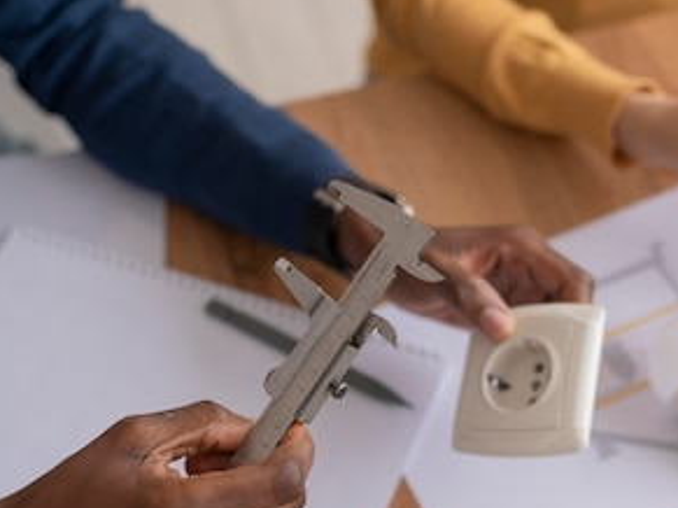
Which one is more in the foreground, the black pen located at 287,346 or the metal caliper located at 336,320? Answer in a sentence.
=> The black pen located at 287,346 and the metal caliper located at 336,320 differ in depth, and the closer of them is the metal caliper.
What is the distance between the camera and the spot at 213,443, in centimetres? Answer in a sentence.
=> From the lens, the spot at 213,443 is about 102.4 cm away.
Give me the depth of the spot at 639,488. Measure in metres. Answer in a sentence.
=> The spot at 639,488 is at a depth of 1.184 m.
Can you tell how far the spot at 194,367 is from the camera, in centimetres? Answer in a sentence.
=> The spot at 194,367 appears at a camera distance of 121.0 cm.
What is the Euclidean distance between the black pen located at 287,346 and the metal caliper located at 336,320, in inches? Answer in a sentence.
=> From the black pen located at 287,346 to the metal caliper located at 336,320 it is 8.9 in.
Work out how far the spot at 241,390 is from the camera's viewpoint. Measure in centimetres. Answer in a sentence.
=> The spot at 241,390 lies at roughly 120.0 cm from the camera.
